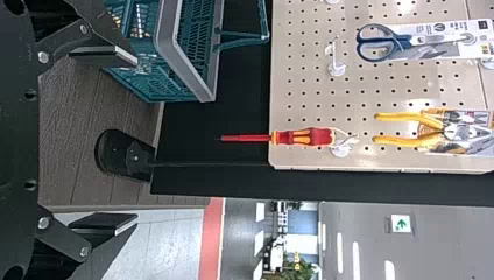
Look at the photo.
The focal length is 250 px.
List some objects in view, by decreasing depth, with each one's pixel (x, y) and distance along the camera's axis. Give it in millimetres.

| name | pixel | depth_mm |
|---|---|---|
| green plant | [293, 205] | 4194 |
| green exit sign | [399, 223] | 3441 |
| beige pegboard | [304, 95] | 521 |
| white pegboard hook | [337, 69] | 513 |
| teal plastic basket | [152, 79] | 478 |
| white pegboard hook | [341, 148] | 466 |
| blue scissors | [376, 42] | 434 |
| red screwdriver | [313, 137] | 400 |

